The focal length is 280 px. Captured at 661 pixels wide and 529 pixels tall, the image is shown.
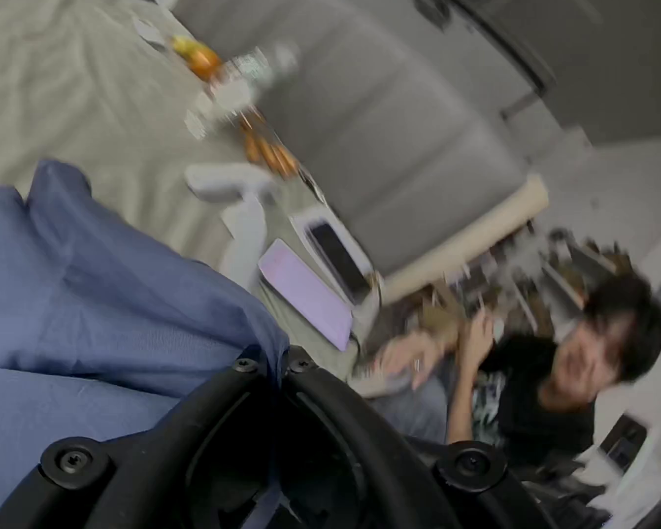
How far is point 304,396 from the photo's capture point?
0.08 m

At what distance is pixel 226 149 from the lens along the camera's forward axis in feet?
1.33

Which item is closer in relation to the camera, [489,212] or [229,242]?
[229,242]

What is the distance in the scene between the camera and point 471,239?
1.646 feet

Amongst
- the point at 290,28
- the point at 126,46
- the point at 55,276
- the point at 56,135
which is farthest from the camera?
the point at 290,28

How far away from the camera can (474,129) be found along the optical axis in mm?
441

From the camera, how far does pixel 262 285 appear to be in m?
0.32

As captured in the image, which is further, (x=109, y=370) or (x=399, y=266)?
(x=399, y=266)

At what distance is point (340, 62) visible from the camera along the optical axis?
1.532 ft

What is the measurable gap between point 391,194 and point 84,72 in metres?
0.57

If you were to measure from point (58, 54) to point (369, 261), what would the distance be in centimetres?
66.6

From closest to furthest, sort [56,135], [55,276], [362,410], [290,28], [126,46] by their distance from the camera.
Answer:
1. [362,410]
2. [55,276]
3. [56,135]
4. [126,46]
5. [290,28]

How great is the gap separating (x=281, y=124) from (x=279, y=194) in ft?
0.69

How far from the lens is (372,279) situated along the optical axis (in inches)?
20.77

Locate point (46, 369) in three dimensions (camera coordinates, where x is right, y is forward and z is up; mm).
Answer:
(-161, 100, -73)

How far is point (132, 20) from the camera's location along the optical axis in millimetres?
365

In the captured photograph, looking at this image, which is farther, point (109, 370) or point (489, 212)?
point (489, 212)

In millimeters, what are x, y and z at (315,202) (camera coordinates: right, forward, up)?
(-27, 540, 121)

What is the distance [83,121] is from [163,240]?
0.601 feet

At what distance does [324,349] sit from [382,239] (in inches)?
11.27

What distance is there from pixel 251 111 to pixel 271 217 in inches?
12.37

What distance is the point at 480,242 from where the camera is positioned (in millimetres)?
496

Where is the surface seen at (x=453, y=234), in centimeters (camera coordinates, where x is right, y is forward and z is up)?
(23.9, 51.2, 5.1)
